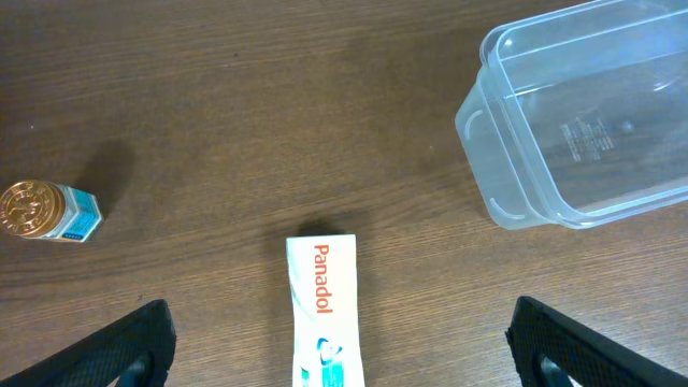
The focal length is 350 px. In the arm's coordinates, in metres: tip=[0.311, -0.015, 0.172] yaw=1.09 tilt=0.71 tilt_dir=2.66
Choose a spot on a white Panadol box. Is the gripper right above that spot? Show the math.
White Panadol box: pixel (323, 312)
Going straight down, the gripper lands at: (344, 299)
Offset right in the picture ≈ -0.014 m
Offset up in the picture ≈ -0.008 m
Picture right, in the arm's axes = (cos(yaw), sin(yaw)) = (cos(1.09), sin(1.09)) = (0.462, 0.887)
Picture up, in the arm's axes = (-sin(yaw), cos(yaw)) = (-0.887, 0.462)
Move = offset right * picture right + offset up * picture up = -0.014 * (0.462, 0.887) + (-0.008) * (-0.887, 0.462) = (0.001, -0.016) m
Target = tip + move = (0.311, -0.015) + (0.001, -0.016) = (0.312, -0.031) m
Distance to move = sqrt(0.001^2 + (-0.016)^2) = 0.016 m
Lined up (within 0.02 m)? 0.016 < 0.02, so yes
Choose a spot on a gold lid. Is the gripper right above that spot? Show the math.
Gold lid: pixel (43, 210)
Going straight down, the gripper lands at: (344, 299)
Offset right in the picture ≈ -0.201 m
Offset up in the picture ≈ 0.055 m
Picture right, in the arm's axes = (cos(yaw), sin(yaw)) = (cos(1.09), sin(1.09)) = (0.462, 0.887)
Picture up, in the arm's axes = (-sin(yaw), cos(yaw)) = (-0.887, 0.462)
Move = offset right * picture right + offset up * picture up = -0.201 * (0.462, 0.887) + 0.055 * (-0.887, 0.462) = (-0.142, -0.153) m
Target = tip + move = (0.311, -0.015) + (-0.142, -0.153) = (0.169, -0.168) m
Distance to move = sqrt((-0.142)^2 + (-0.153)^2) = 0.209 m
Lined up (within 0.02 m)? 0.209 >= 0.02, so no
